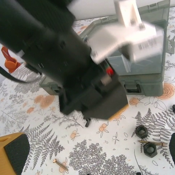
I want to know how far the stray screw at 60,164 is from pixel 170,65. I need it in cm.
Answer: 29.0 centimetres
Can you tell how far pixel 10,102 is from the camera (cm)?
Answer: 49.4 centimetres
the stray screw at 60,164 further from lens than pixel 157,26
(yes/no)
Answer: no
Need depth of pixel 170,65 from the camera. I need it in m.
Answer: 0.289 metres
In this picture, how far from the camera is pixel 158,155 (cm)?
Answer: 19.4 centimetres
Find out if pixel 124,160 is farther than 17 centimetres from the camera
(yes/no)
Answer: yes
